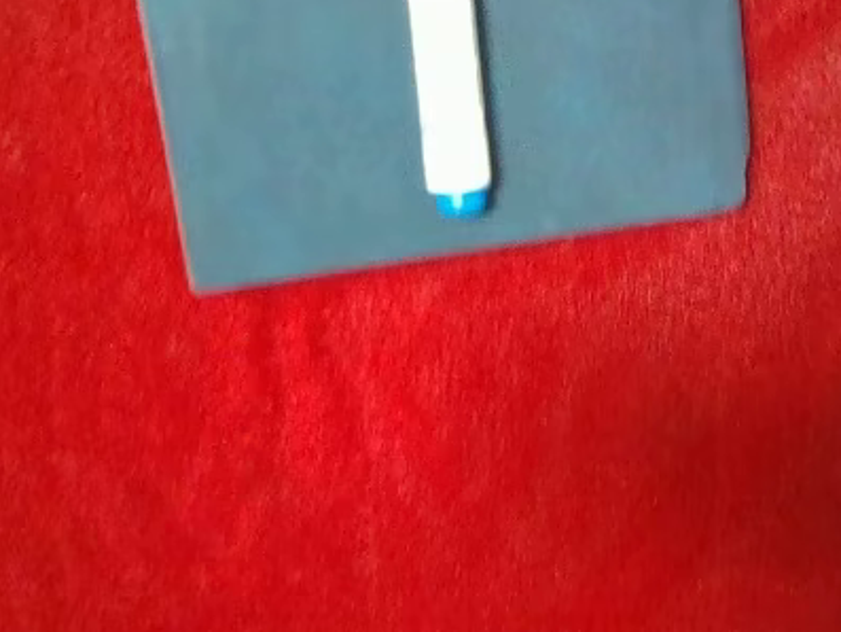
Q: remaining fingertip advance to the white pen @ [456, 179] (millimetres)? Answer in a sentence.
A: In the gripper's forward direction, the gap from the tips to the white pen measures 205 millimetres.
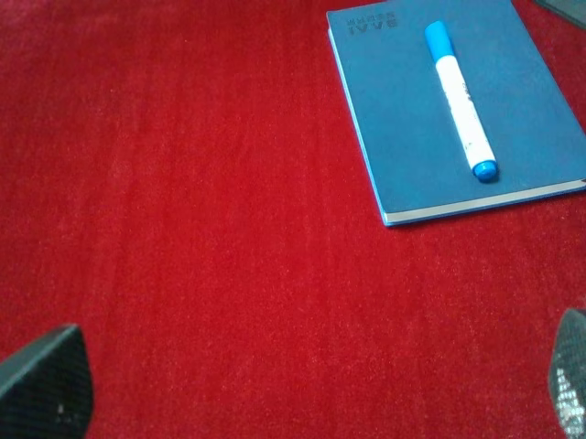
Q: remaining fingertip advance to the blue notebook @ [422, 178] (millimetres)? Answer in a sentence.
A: In the gripper's forward direction, the gap from the tips to the blue notebook measures 267 millimetres.
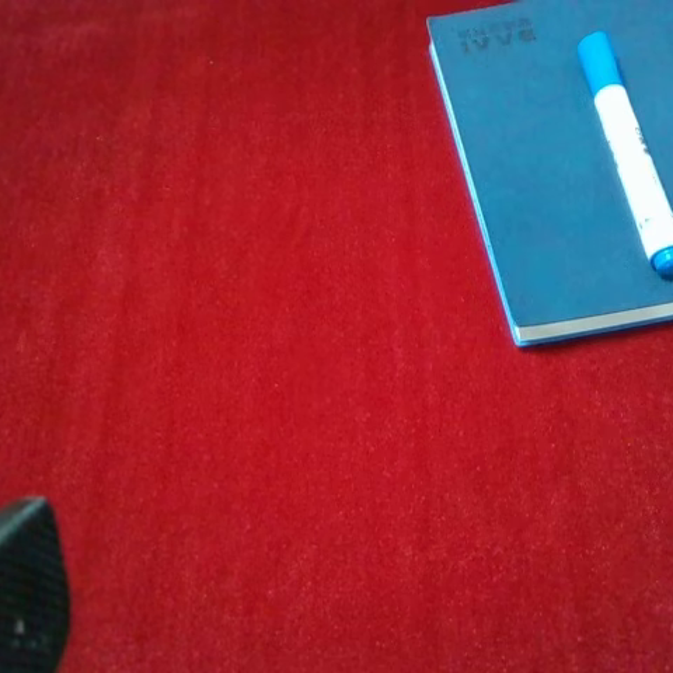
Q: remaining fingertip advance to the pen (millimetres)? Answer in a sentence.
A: In the gripper's forward direction, the gap from the tips to the pen measures 271 millimetres.
